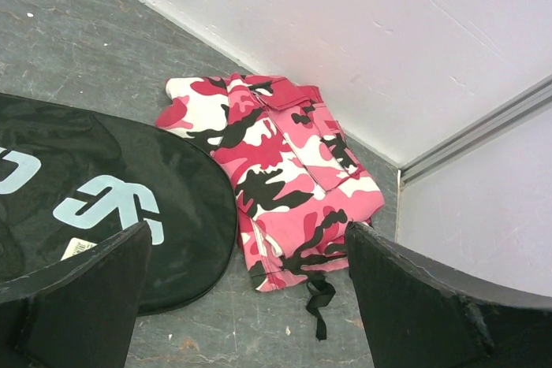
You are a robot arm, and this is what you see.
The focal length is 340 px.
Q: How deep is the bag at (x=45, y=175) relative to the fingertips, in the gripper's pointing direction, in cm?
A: 15.2 centimeters forward.
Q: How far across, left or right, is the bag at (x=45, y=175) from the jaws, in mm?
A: I'd say 212 millimeters to the left.
